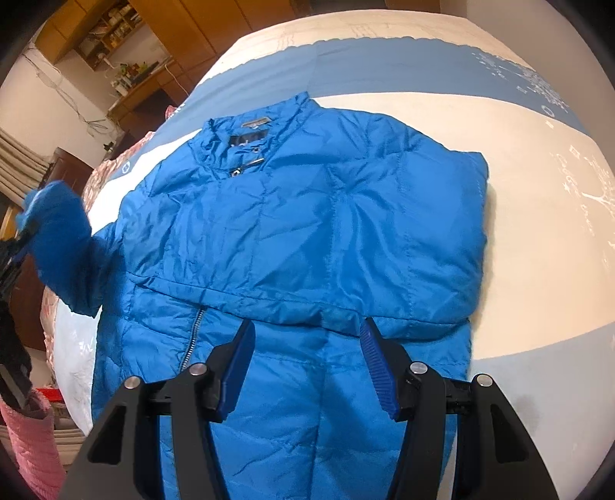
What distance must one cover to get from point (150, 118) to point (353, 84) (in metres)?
2.459

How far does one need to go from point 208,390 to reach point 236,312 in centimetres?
12.2

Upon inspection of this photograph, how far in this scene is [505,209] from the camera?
0.173 metres

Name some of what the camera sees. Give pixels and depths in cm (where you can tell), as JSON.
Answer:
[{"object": "bed", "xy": [538, 230]}, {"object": "blue puffer jacket", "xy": [307, 230], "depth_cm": 19.6}]

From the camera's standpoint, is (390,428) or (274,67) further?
(274,67)

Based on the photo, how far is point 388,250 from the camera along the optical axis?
166mm

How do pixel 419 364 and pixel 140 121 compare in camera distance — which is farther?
pixel 140 121

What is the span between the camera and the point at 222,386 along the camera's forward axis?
0.067 m

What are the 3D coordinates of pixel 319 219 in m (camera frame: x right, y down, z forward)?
(0.009, -0.032, 0.197)

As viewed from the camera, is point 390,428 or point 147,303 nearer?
point 390,428

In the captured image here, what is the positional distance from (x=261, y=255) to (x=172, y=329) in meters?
0.118

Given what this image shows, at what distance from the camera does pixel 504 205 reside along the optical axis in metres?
0.174

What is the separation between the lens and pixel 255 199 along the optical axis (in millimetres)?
226

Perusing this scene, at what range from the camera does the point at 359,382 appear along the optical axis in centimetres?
13.6

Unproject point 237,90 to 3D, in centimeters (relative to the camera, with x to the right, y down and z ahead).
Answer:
(-14.7, -34.4, 37.5)

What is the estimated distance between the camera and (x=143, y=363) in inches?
7.12

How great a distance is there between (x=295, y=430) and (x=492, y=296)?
191 millimetres

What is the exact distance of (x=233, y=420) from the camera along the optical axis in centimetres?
14.0
